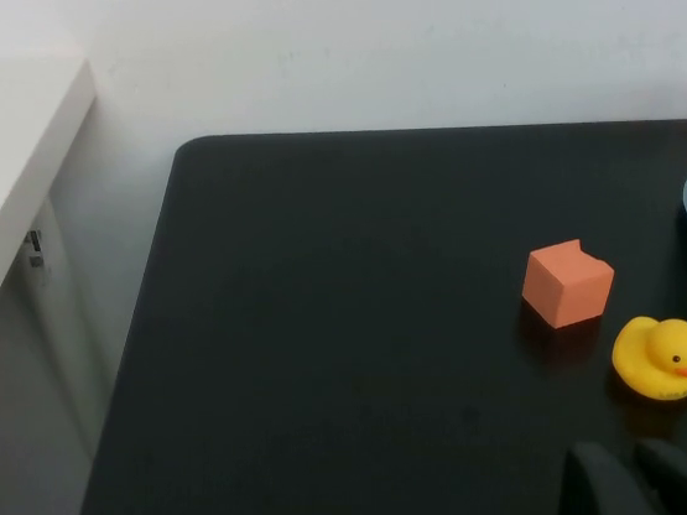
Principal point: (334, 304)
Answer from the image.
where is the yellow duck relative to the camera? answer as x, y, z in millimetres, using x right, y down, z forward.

[186, 30, 433]

